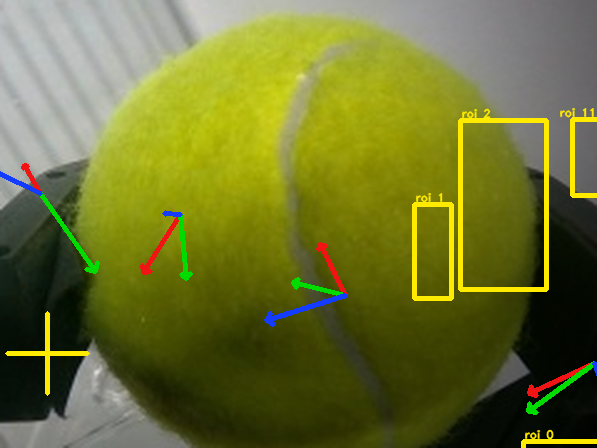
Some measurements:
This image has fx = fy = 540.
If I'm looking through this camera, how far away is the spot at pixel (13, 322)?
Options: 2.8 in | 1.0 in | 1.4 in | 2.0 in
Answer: 2.8 in
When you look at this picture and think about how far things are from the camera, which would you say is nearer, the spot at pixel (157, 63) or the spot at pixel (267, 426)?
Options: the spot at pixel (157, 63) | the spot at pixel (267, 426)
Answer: the spot at pixel (267, 426)
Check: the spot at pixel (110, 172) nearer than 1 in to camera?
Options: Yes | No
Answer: No
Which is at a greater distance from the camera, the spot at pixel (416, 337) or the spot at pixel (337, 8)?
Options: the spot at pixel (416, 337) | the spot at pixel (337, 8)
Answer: the spot at pixel (337, 8)
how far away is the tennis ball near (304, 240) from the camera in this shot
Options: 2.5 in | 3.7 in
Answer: 2.5 in
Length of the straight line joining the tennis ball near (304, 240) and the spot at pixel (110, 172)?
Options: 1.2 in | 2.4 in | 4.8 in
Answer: 1.2 in
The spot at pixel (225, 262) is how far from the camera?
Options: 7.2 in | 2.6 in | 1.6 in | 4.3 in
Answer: 2.6 in
